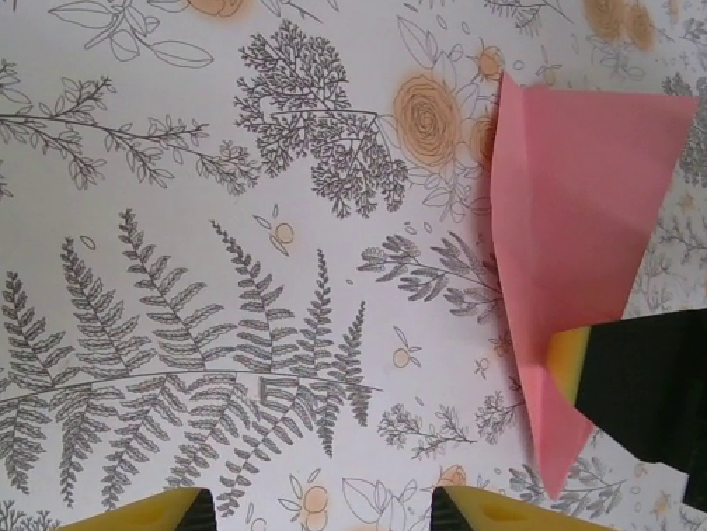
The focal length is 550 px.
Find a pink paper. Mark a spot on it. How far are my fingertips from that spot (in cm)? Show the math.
Where the fingertips would meet: pixel (323, 510), depth ≈ 9.4 cm
Pink paper: pixel (584, 160), depth ≈ 25.9 cm
Forward = object depth - fingertip depth = 25.9 - 9.4 = 16.5 cm
Right of the fingertips ≈ 12.7 cm
Down from the fingertips ≈ -10.5 cm
Distance = sqrt(forward^2 + right^2 + down^2) = sqrt(16.5^2 + 12.7^2 + (-10.5)^2) = 23.3 cm
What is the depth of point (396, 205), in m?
0.229
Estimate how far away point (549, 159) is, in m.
0.266
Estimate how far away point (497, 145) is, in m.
0.260
